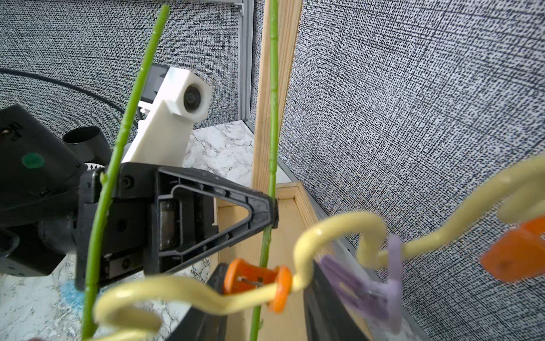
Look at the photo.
How far does the hand have to reach forward to get level with the stem at (108, 179) (inches)? Roughly is fine. Leave out the unit. 1
Should the hand be moved left or right to match up with the stem at (108, 179)? left
right of the claw: the orange clip at (237, 282)? (Y/N) N
